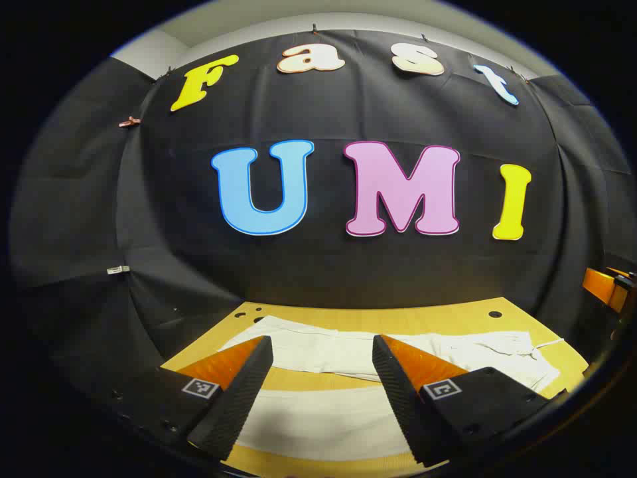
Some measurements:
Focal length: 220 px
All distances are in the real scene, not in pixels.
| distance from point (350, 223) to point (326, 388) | 47.8 cm. |
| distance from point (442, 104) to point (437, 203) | 39.5 cm. |
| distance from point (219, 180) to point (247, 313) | 55.1 cm. |
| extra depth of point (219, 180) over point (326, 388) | 25.5 cm. |
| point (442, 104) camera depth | 46.8 cm. |
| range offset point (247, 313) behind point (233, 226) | 11.5 cm. |
